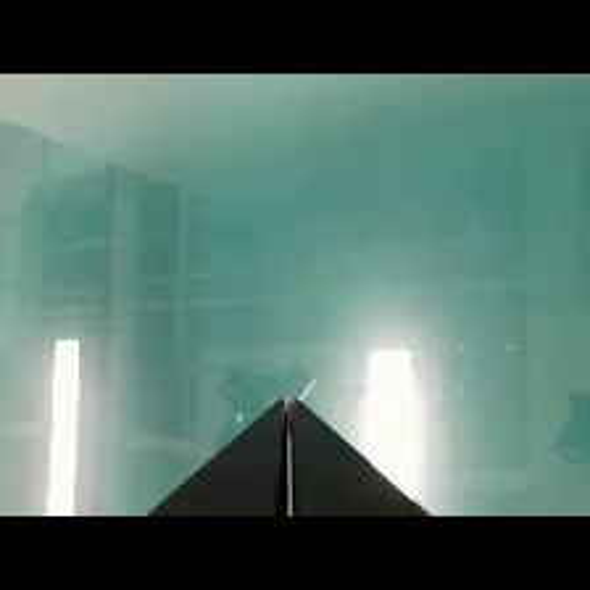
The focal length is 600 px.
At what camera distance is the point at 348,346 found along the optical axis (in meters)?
0.42

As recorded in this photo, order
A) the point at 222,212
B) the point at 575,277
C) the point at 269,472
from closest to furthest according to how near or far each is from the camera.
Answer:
1. the point at 269,472
2. the point at 575,277
3. the point at 222,212

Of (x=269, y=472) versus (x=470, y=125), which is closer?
(x=269, y=472)

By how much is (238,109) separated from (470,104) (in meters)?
0.18

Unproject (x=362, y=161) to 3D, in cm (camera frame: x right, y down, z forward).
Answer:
(7.4, -11.6, 42.1)

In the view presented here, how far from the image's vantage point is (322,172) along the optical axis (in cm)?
43.7

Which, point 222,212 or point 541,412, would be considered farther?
point 222,212

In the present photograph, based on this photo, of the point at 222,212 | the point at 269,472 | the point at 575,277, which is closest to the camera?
the point at 269,472

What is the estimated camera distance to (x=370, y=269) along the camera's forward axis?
16.20 inches

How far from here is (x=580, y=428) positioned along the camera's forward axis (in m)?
0.34

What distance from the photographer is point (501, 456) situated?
35.8 centimetres

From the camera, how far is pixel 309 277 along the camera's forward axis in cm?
43.6

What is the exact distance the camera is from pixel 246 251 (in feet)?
1.54

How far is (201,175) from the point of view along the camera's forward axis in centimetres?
49.9

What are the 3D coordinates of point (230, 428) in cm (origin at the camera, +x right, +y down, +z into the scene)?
(-2.0, 7.7, 46.4)

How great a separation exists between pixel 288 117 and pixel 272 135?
18mm

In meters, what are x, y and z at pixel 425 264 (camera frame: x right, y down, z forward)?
(0.109, -0.041, 0.390)

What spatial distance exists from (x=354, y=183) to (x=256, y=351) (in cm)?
14.2

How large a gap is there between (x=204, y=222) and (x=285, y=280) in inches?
3.71

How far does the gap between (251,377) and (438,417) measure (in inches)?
5.62

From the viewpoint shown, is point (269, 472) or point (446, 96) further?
point (446, 96)

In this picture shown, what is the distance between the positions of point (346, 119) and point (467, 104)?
0.08 m

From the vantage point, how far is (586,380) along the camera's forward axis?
0.34 metres
